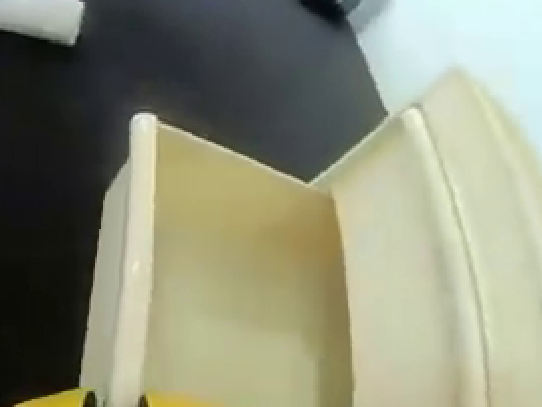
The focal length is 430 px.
Using depth, how far is point [462, 55] from the drawer seen at [239, 298]?
Around 14.2 inches.
Which has the larger depth value, the drawer seen at [239, 298] or point [217, 92]?
Point [217, 92].
Distance from camera: which is greater, point [140, 268] or point [462, 55]?
Point [462, 55].
Say the depth of point [170, 308].
Around 6.2 inches.
Quick one: depth of point [205, 15]?
Around 13.2 inches.
Can you tell how far point [480, 322] is from the camera?
Around 4.7 inches.
Distance of point [205, 15] relative to point [480, 322]?
Around 12.3 inches.
Let me know the depth of point [389, 314].
Around 6.0 inches.
